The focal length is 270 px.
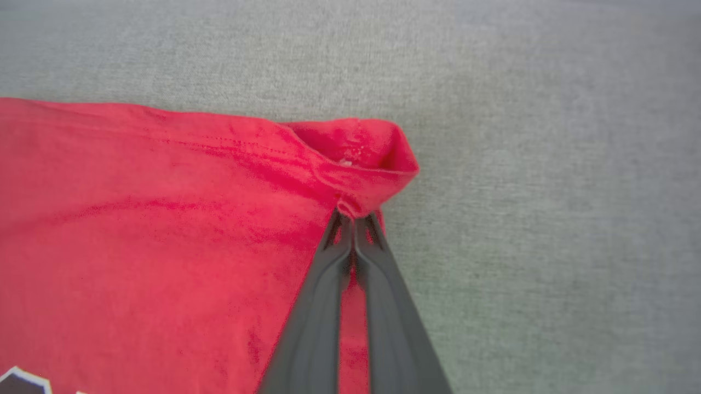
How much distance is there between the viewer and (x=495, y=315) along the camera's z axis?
0.12m

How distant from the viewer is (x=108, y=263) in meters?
0.12

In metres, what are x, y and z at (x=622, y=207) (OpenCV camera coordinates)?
(0.133, 0.006, 0.122)

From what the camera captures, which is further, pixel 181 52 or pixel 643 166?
pixel 181 52

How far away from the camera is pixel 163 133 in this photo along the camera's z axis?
136mm

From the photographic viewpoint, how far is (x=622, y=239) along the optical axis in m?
0.12

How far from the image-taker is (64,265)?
12.4 cm

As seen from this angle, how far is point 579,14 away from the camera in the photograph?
14.6 centimetres

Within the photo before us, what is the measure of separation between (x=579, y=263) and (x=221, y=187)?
173mm

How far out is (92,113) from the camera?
0.14 metres

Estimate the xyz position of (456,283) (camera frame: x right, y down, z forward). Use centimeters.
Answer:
(4.9, 4.1, 12.1)

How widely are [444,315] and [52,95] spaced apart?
25.1 centimetres

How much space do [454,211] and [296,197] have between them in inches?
2.94

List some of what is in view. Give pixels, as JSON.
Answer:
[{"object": "red hem", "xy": [361, 159]}]

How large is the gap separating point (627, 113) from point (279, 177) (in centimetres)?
18.1

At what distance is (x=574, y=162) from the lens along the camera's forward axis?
0.13 m
